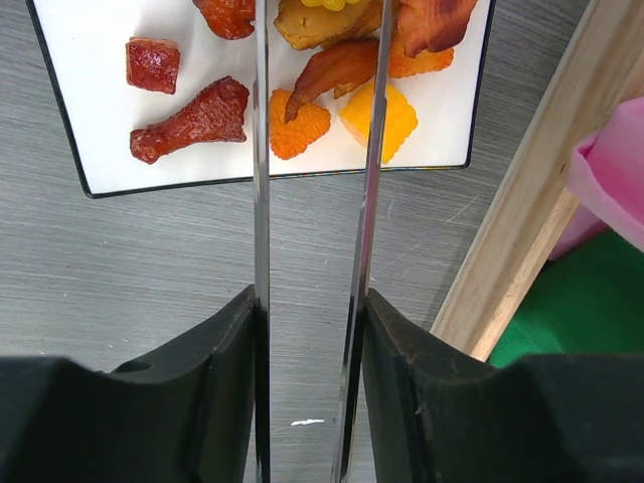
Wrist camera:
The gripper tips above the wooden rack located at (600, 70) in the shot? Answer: No.
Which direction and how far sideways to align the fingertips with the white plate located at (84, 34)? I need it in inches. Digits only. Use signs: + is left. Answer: +4.0
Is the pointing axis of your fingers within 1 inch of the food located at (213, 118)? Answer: No.
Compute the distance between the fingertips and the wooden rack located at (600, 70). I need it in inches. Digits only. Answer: 7.9
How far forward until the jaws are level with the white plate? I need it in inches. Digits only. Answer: 4.0
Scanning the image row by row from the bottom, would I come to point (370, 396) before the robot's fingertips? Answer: Yes.
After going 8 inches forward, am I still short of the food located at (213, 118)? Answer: No.
